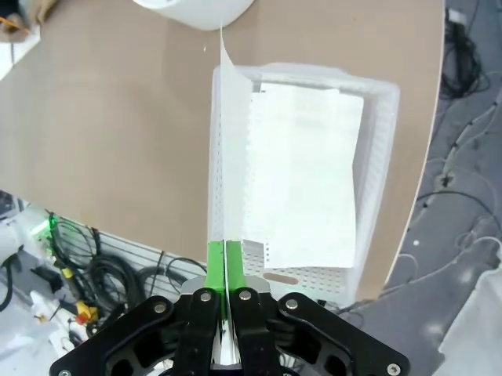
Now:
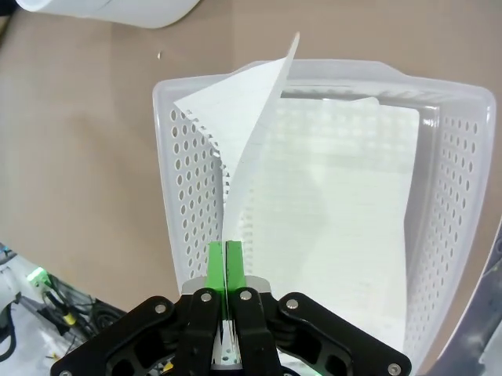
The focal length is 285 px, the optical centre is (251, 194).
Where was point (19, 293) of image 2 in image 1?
[22, 246]
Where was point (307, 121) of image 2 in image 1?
[296, 101]
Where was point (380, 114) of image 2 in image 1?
[340, 100]
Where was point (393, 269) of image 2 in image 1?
[346, 199]
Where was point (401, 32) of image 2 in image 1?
[358, 53]
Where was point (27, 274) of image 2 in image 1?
[32, 228]
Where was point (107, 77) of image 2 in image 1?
[162, 58]
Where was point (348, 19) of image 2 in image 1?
[327, 43]
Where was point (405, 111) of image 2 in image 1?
[354, 98]
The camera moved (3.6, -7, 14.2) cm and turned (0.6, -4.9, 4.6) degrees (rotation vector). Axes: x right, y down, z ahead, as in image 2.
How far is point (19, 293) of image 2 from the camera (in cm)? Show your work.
Match in image 1: (22, 246)
Lens distortion: too large to triangulate
Estimated depth: about 61.5 cm
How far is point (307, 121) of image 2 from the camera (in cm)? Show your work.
Match in image 1: (296, 101)
Lens distortion: too large to triangulate
Estimated depth: about 22.1 cm
